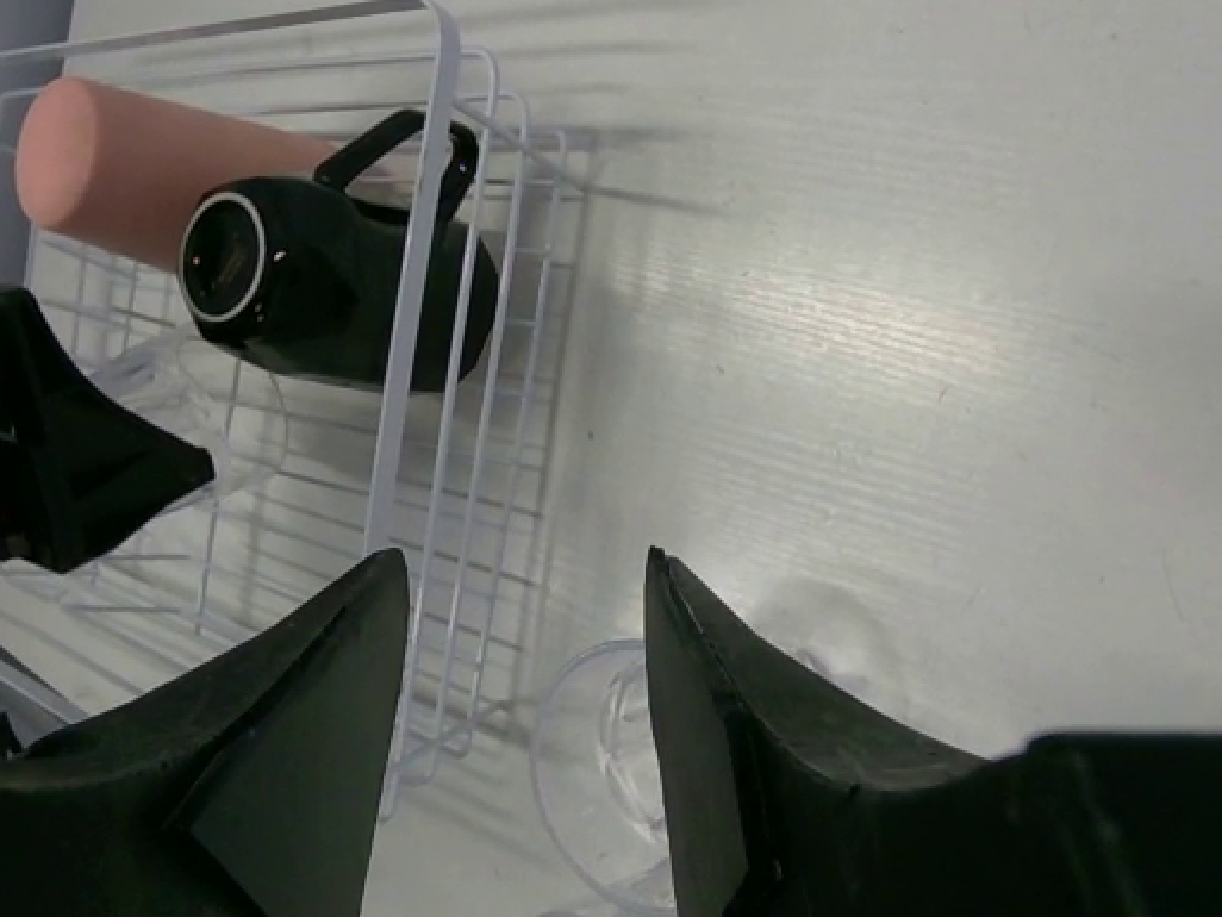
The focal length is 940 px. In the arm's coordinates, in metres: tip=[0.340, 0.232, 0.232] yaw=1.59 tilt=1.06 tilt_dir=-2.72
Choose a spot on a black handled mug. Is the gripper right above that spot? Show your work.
Black handled mug: pixel (289, 260)
Where the gripper would land: (906, 543)
Error right in the image ≈ -0.167 m
Error up in the image ≈ 0.097 m
Image right, in the arm's axes = (cos(yaw), sin(yaw)) = (cos(1.59), sin(1.59)) = (-0.019, 1.000)
Image up, in the arm's axes = (-sin(yaw), cos(yaw)) = (-1.000, -0.019)
Move = error right · image right + error up · image up = -0.167 · (-0.019, 1.000) + 0.097 · (-1.000, -0.019) = (-0.094, -0.169) m
Goal = tip + move = (0.340, 0.232) + (-0.094, -0.169) = (0.246, 0.063) m
Length of the move = √((-0.094)² + (-0.169)²) = 0.193 m
Lined up (within 0.02 m)? 0.193 ≥ 0.02, so no
